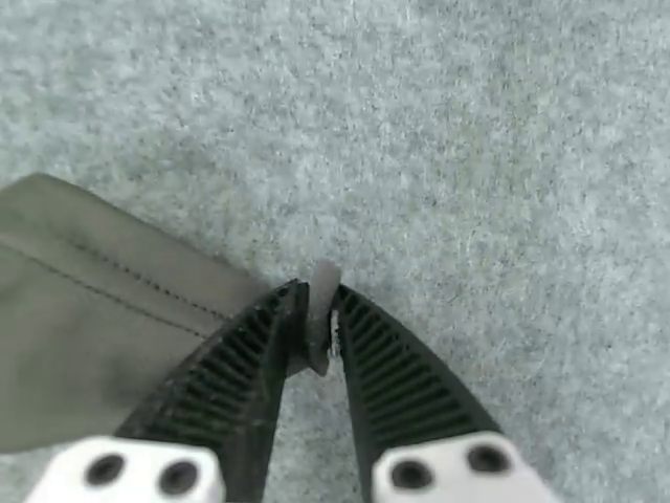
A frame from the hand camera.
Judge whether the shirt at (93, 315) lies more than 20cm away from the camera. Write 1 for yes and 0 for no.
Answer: 0
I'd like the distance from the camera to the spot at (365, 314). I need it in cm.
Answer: 12.1cm
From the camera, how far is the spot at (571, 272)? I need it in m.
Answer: 0.167m
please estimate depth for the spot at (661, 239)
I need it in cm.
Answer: 17.7cm
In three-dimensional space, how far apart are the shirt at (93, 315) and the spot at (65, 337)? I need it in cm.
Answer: 0.9cm
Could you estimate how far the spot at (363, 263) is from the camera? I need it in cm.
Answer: 14.6cm
